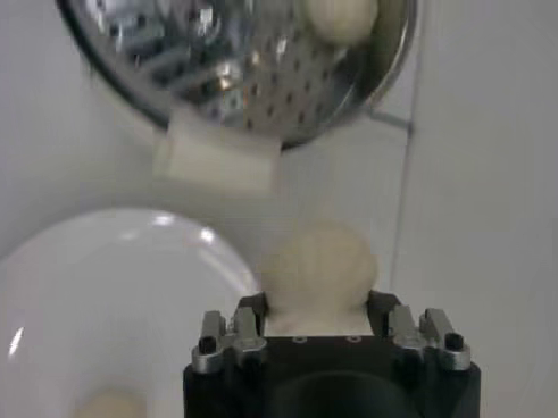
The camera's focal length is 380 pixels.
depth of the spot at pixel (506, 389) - 63.8 centimetres
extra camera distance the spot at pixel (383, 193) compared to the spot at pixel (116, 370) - 15.0 centimetres
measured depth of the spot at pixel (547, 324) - 66.6 centimetres
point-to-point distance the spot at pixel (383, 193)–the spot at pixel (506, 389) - 43.0 centimetres
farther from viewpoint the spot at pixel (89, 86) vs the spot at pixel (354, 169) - the spot at pixel (354, 169)
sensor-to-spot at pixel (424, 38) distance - 60.7 centimetres
